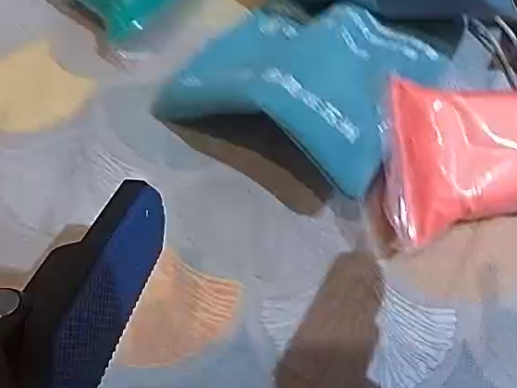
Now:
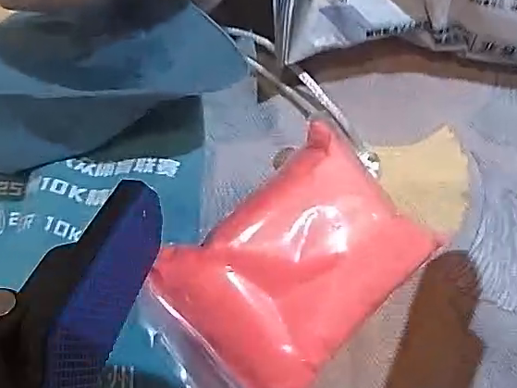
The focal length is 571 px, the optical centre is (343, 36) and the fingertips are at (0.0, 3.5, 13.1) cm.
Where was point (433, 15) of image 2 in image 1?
out of view
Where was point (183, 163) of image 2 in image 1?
[439, 58]
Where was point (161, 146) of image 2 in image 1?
[429, 42]
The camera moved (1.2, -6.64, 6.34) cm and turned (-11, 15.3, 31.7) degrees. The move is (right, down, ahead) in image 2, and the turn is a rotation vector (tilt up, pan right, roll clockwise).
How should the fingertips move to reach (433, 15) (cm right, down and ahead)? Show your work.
Match in image 1: out of view, so can't triangulate
Depth ≈ 15.8 cm
Right of the camera = (x - centre x) · depth / focal length = (433 - 343) · 15.8 / 571 = 2.5 cm
Down from the camera = (y - centre y) · depth / focal length = (15 - 36) · 15.8 / 571 = -0.6 cm
Offset = (right, down, depth) - fingertips = (2.5, -0.6, 15.8) - (0.0, 3.5, 13.1) = (2.5, -4.1, 2.7) cm
Would the fingertips close on that exact spot? no
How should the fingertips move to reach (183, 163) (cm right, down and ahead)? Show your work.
Match in image 1: (439, 58)
Lens distortion: small
Without the rotation = (439, 58) rotated by (11, -15.3, -31.7) degrees = (260, -60)
Parallax in y = -60 - 163 = -223 px
Pixels from centre = -60 - 36 = -96 px
Depth = (focal length · move down - pixels from centre · move ahead) / parallax = (571 · (-6.64) - (-96) · 6.34) / (-223) = (-3791.44 - (-608.64)) / (-223) = -3182.8 / (-223) = 14.3 cm
Right of the camera ≈ -4.2 cm
Down from the camera ≈ 3.3 cm
Offset = (right, down, depth) - fingertips = (-4.2, 3.3, 14.3) - (0.0, 3.5, 13.1) = (-4.2, -0.2, 1.2) cm
Would the fingertips close on that exact spot? maybe
